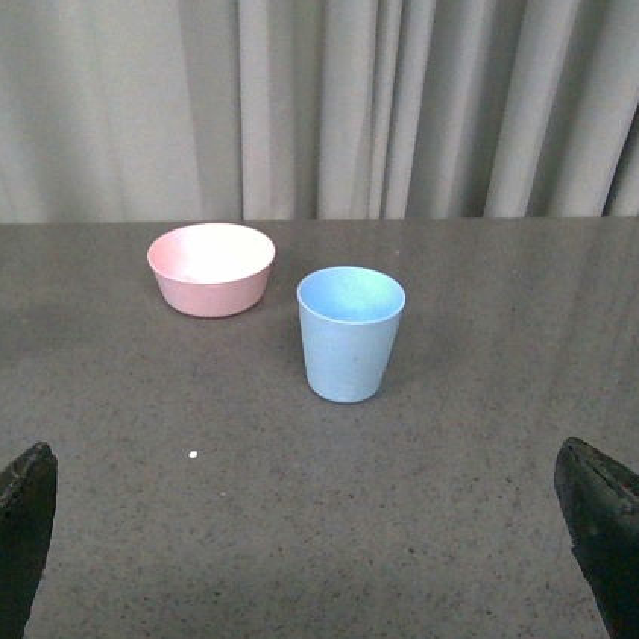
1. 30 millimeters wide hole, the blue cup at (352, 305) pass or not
No
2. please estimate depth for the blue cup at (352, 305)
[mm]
About 479 millimeters
